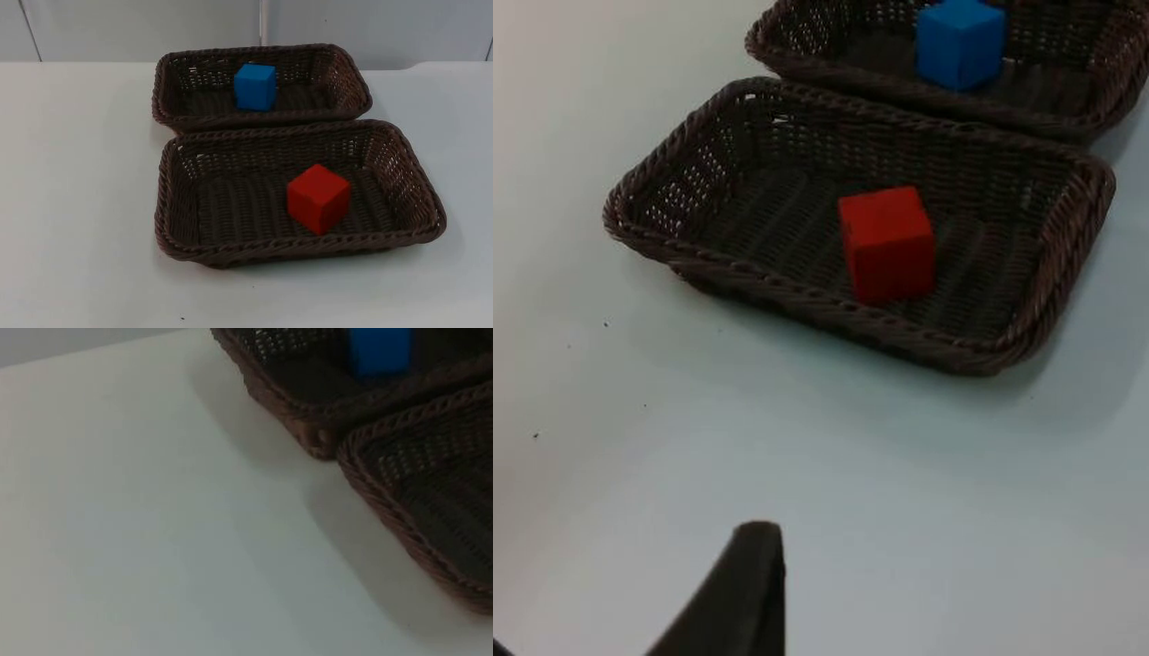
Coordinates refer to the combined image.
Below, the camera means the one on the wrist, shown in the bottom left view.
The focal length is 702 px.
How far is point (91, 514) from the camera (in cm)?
57.0
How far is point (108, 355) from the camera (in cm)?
71.8
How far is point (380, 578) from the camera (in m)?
0.519
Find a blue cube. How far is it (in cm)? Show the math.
Pixel: (379, 334)
Opposite edges: (350, 338), (410, 334)
Size in the image = √((410 − 350)² + (338 − 334)²) = 60 px
True size ≈ 5.3 cm
Depth = focal length × true size / size in the image = 702 × 5.3 / 60 = 62.0 cm
